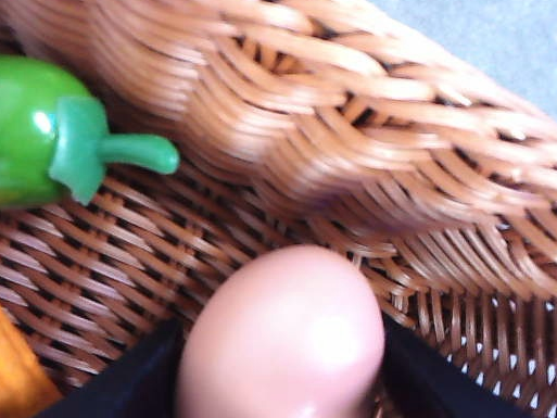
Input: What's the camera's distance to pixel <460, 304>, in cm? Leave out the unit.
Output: 13.2
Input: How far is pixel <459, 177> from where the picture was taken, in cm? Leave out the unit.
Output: 9.0
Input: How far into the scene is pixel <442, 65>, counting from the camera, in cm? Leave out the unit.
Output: 8.0
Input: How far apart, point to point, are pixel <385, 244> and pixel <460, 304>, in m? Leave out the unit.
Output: 0.026
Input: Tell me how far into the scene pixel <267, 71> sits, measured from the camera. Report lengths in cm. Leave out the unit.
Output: 8.5
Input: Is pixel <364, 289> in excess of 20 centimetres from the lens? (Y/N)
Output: N
